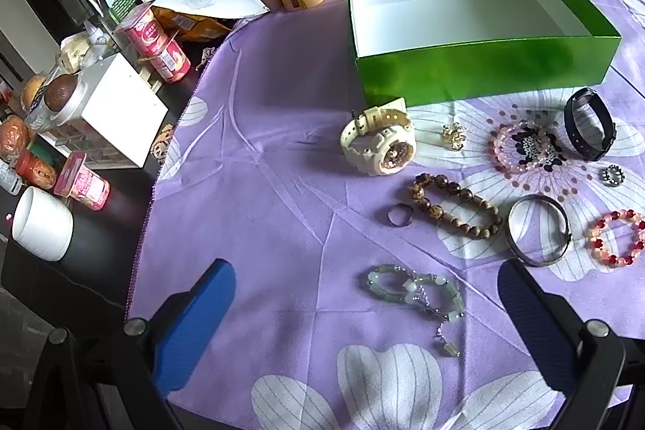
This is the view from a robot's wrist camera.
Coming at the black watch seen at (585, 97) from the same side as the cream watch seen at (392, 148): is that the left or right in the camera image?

Left

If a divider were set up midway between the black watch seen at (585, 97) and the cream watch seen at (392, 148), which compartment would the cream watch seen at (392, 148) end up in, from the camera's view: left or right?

Left

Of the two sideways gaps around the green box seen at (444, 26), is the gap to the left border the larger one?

Yes

